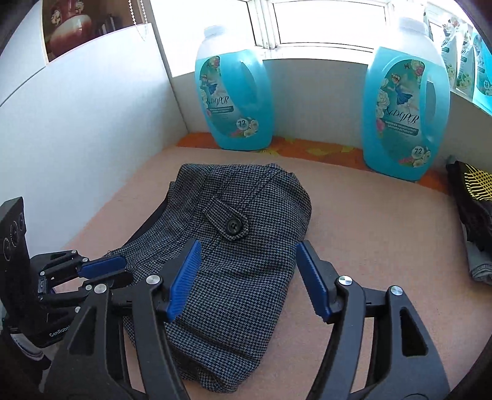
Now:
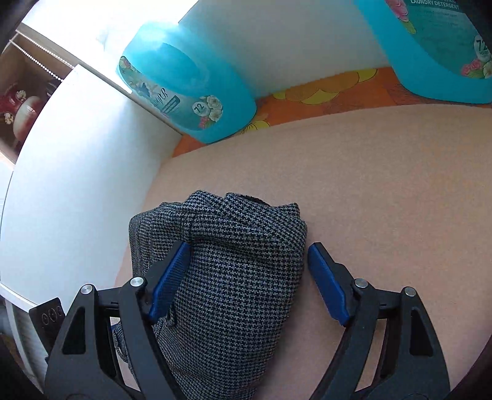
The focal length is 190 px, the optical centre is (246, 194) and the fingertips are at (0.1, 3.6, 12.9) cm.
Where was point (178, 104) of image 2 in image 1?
[229, 112]
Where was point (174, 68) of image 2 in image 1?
[243, 88]
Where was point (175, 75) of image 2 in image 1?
[241, 93]
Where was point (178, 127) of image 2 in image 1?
[208, 125]
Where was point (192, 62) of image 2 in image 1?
[256, 92]
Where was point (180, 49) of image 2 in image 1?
[254, 78]
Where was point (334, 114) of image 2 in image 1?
[326, 163]
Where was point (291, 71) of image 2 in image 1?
[304, 130]
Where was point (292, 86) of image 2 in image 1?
[298, 138]
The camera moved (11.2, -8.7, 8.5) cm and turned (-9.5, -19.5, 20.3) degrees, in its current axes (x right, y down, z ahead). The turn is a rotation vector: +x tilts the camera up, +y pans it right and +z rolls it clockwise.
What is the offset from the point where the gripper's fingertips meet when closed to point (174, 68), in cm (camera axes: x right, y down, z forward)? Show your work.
Match in image 1: (243, 88)
Lens distortion: too large to triangulate
Estimated depth: about 19.4 cm
Right of the camera: about -9.4 cm
Down from the camera: about -16.4 cm
From the fingertips = (right, down, depth) - fingertips = (-9.4, -16.4, 19.4) - (0.1, 3.6, 12.9) = (-9.5, -20.0, 6.5) cm
If I closed now, would that point be between the fingertips? no
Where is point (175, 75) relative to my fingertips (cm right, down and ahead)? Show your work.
Match in image 1: (241, 93)
Lens distortion: too large to triangulate
Estimated depth: about 20.2 cm
Right of the camera: about -9.4 cm
Down from the camera: about -15.7 cm
From the fingertips = (right, down, depth) - fingertips = (-9.4, -15.7, 20.2) - (0.1, 3.6, 12.9) = (-9.5, -19.3, 7.3) cm
If I closed now, would that point be between the fingertips? no
